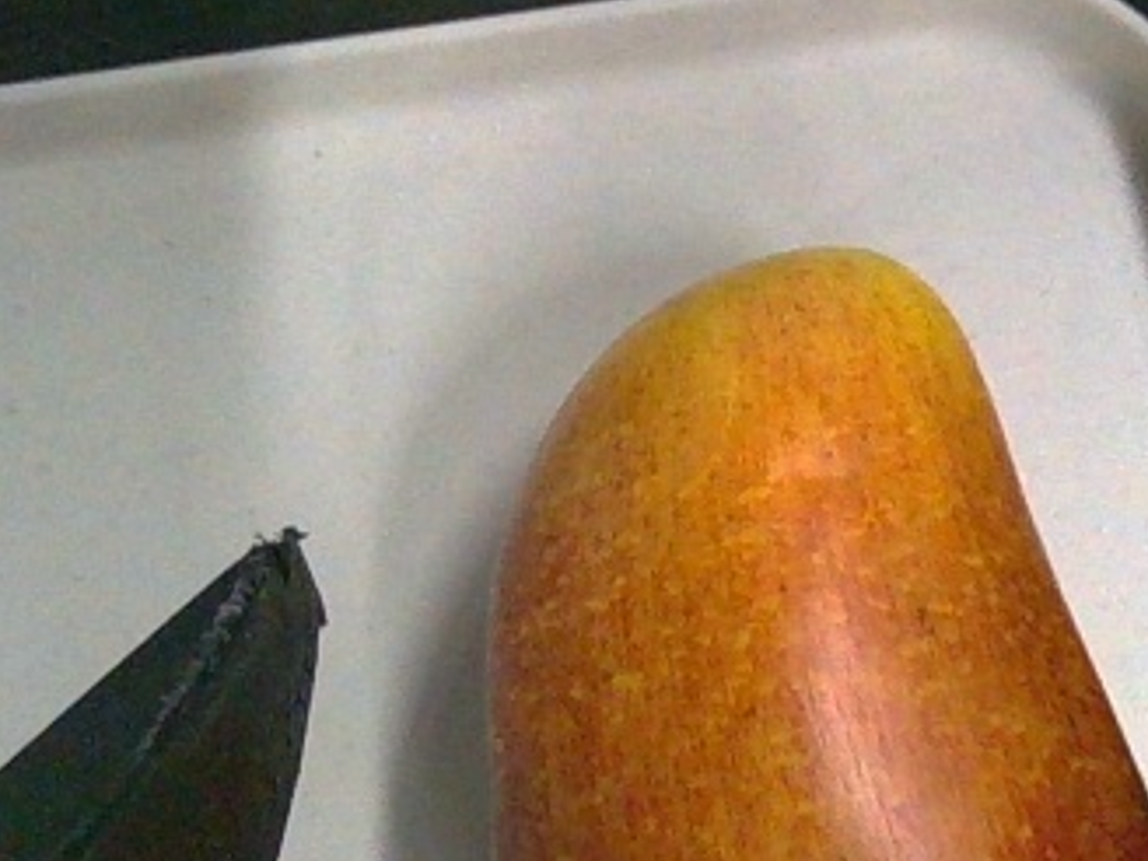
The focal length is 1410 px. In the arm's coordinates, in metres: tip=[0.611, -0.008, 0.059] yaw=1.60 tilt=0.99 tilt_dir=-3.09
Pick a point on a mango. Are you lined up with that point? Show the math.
Mango: pixel (831, 831)
Where the gripper would land, going straight down: (877, 638)
Gap right in the image ≈ -0.004 m
Gap up in the image ≈ -0.015 m
Image right, in the arm's axes = (cos(yaw), sin(yaw)) = (cos(1.60), sin(1.60)) = (-0.029, 1.000)
Image up, in the arm's axes = (-sin(yaw), cos(yaw)) = (-1.000, -0.029)
Move = gap right × image right + gap up × image up = -0.004 × (-0.029, 1.000) + (-0.015) × (-1.000, -0.029) = (0.015, -0.004) m
Target = tip + move = (0.611, -0.008) + (0.015, -0.004) = (0.626, -0.012) m
Length of the move = √(0.015² + (-0.004)²) = 0.016 m
Lined up (within 0.02 m)? 0.016 < 0.02, so yes
